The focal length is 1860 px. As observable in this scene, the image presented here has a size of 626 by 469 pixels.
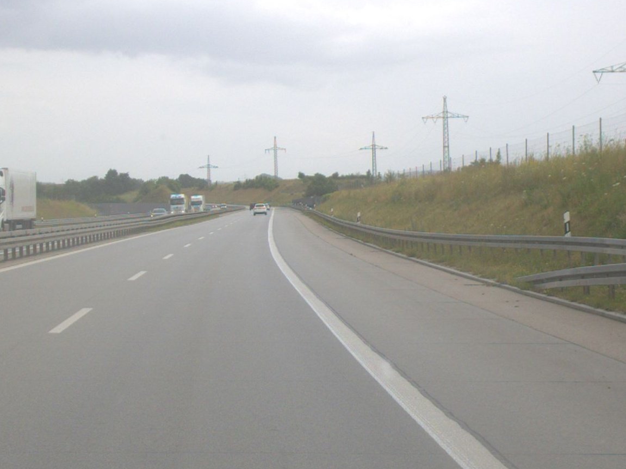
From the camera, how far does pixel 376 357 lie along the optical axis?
19.5 meters

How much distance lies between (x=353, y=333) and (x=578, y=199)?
89.2ft

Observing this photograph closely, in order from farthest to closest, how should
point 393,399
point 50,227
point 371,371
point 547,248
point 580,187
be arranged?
point 50,227 → point 580,187 → point 547,248 → point 371,371 → point 393,399

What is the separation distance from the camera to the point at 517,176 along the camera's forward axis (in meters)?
66.2

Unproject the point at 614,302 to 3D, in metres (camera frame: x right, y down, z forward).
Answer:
(4.56, 1.02, 28.41)

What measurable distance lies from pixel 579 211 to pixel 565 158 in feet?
39.1

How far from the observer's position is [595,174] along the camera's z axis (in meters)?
48.2

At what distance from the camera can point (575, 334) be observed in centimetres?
2354

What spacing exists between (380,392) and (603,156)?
3784cm

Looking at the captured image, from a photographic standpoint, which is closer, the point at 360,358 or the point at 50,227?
the point at 360,358

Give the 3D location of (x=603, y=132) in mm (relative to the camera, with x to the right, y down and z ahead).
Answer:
(8096, -2817, 52232)

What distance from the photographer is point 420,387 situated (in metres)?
16.3

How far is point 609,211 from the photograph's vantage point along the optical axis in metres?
45.2

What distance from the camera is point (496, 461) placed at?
11515 mm

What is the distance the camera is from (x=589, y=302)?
2995 centimetres

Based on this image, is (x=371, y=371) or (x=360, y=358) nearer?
(x=371, y=371)

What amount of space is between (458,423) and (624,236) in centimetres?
2964

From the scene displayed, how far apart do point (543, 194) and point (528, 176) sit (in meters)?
7.38

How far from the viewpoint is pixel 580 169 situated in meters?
55.3

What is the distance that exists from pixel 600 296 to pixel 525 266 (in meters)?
11.7

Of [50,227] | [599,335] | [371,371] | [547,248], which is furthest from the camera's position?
[50,227]

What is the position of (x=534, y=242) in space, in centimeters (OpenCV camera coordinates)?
(547, 19, 4621)

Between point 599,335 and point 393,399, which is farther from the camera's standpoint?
point 599,335
